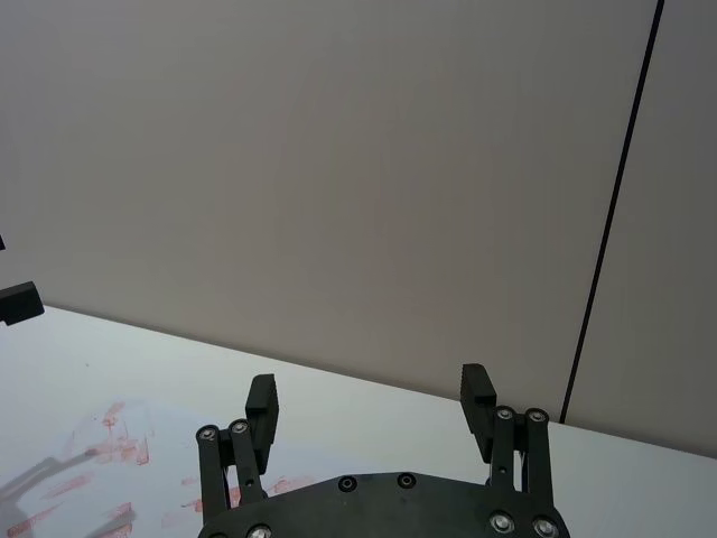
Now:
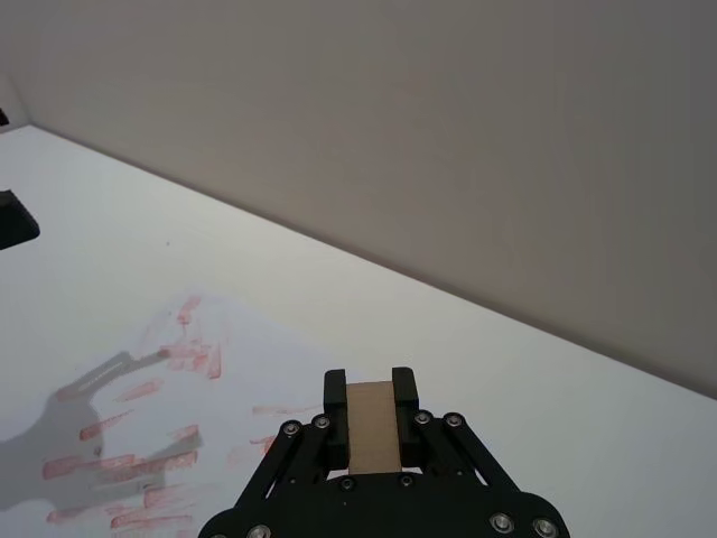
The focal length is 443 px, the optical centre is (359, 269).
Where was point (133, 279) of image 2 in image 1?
[55, 395]
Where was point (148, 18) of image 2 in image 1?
[77, 182]
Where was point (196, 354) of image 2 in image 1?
[124, 448]
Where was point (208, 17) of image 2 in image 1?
[134, 181]
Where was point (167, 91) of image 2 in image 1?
[87, 237]
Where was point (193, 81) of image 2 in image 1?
[114, 228]
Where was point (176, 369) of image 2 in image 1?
[105, 462]
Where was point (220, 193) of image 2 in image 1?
[131, 320]
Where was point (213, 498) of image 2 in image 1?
out of view
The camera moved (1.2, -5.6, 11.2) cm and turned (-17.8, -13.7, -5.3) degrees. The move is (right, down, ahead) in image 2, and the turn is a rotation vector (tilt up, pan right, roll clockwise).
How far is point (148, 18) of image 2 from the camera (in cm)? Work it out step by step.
In image 1: (77, 182)
Lens distortion: small
Without the rotation = (77, 182) rotated by (17.8, 13.7, 5.3) degrees = (200, 22)
Disparity in x = 200 - 148 = 52 px
Pixels from centre = 200 - 359 = -159 px
Depth = (focal length · move right - pixels from centre · move ahead) / disparity = (443 · 1.2 - (-159) · 11.2) / 52 = (531.6 - (-1780.8)) / 52 = 2312.4 / 52 = 44.5 cm
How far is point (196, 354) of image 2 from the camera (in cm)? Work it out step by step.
In image 1: (124, 448)
Lens distortion: small
Without the rotation = (124, 448) rotated by (17.8, 13.7, 5.3) degrees = (250, 278)
Disparity in y = 278 - 354 = -76 px
Pixels from centre = 278 - 269 = 9 px
Depth = (focal length · move down - pixels from centre · move ahead) / disparity = (443 · (-5.6) - 9 · 11.2) / (-76) = (-2480.8 - 100.8) / (-76) = -2581.6 / (-76) = 34.0 cm
